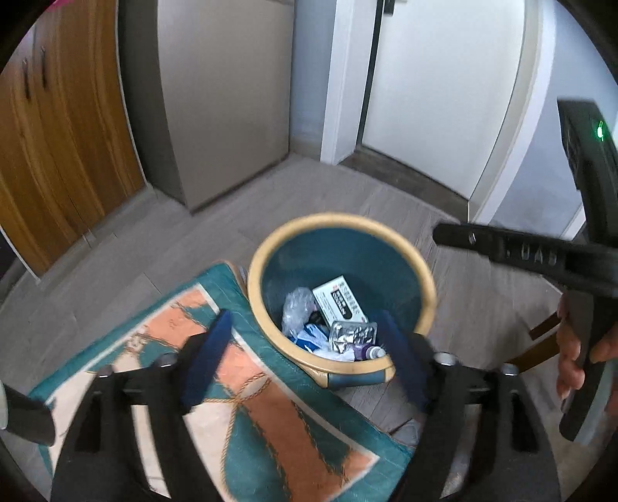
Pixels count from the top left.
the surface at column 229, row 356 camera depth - 25.9cm
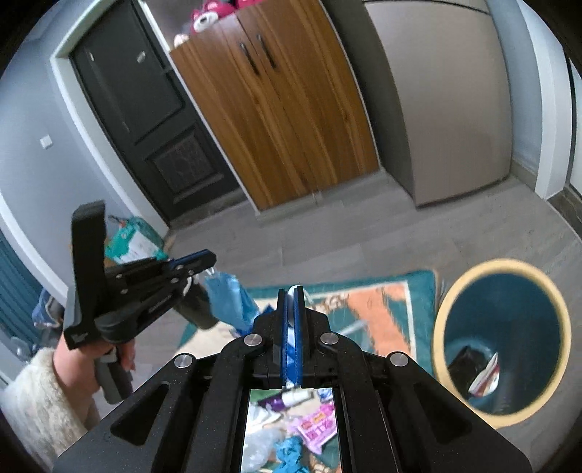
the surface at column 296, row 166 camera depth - 90.2cm
